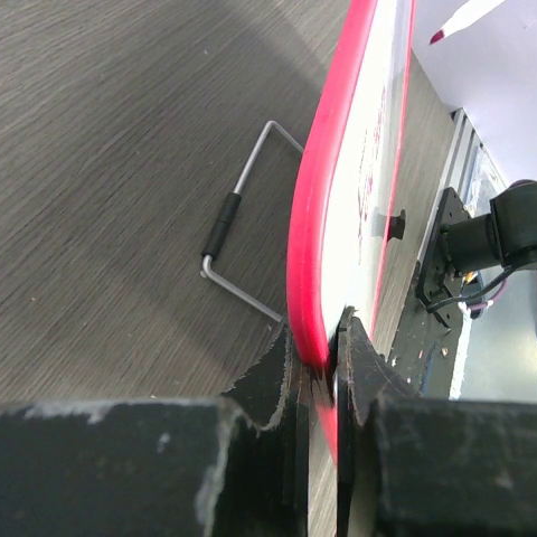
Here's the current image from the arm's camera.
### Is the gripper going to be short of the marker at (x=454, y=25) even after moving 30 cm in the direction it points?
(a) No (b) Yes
(a)

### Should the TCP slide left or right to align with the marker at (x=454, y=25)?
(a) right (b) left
(a)

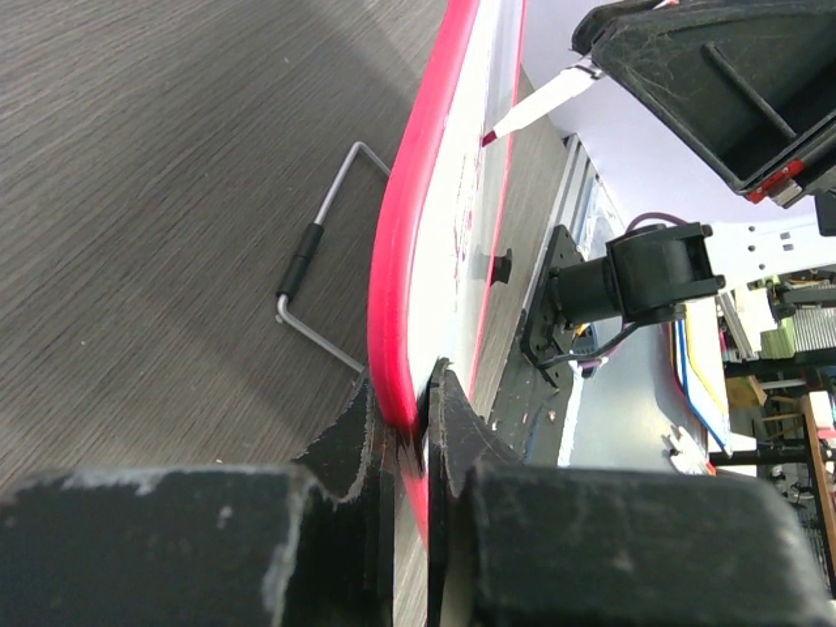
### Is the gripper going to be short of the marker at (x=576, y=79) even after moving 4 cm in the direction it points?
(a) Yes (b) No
(a)

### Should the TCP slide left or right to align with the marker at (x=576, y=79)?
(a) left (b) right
(b)

